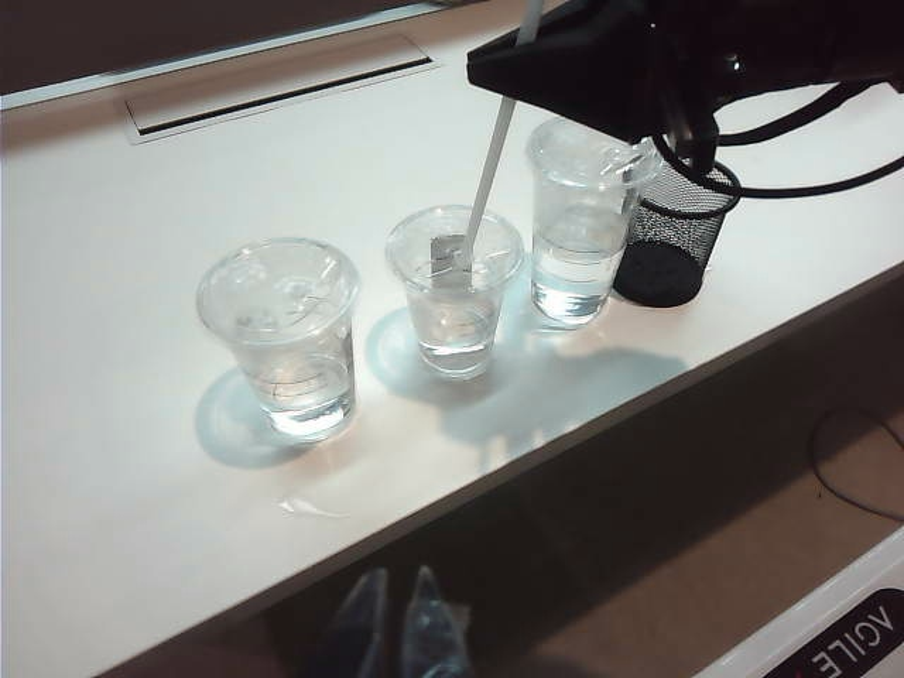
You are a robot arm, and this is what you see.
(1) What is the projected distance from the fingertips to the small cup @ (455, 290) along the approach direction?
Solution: Estimated 324 millimetres.
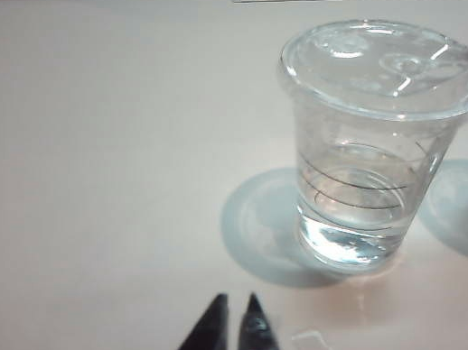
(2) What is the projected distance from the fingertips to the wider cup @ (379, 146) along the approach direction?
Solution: Estimated 90 millimetres.
